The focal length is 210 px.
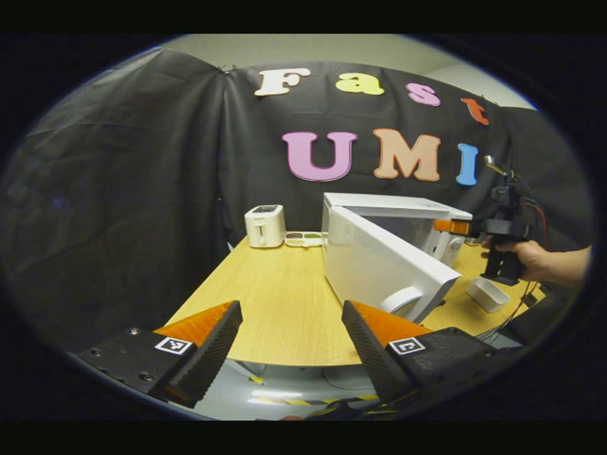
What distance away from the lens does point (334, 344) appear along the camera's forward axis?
29.3 cm

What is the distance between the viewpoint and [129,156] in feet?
1.230

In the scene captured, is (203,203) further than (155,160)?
Yes

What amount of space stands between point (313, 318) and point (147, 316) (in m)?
0.557

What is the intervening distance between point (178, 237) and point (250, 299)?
1.421ft

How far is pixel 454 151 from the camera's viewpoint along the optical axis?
28.67 inches

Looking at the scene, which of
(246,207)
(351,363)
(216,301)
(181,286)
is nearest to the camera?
(351,363)

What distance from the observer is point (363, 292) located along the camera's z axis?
29.8 centimetres

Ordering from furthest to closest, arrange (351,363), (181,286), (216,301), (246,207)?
(246,207) > (181,286) > (216,301) > (351,363)

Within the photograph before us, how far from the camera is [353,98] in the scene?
69.1 centimetres

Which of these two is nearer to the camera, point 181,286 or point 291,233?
point 181,286

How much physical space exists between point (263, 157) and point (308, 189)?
252 mm

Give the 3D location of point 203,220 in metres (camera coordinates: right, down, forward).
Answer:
(-0.432, -0.034, 0.803)

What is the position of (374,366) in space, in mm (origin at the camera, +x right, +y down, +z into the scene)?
(38, 80, 75)

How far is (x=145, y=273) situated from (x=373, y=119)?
43.09 inches

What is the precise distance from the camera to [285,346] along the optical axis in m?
0.287

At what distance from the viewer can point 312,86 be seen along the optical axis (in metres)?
0.671

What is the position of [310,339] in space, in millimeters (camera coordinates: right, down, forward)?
(16, 225, 307)

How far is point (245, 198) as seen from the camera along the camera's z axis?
2.879 ft

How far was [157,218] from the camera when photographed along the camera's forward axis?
53.1cm

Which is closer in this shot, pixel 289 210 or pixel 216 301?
pixel 216 301

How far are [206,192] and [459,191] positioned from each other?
1.221 meters

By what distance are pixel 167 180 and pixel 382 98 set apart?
957 mm
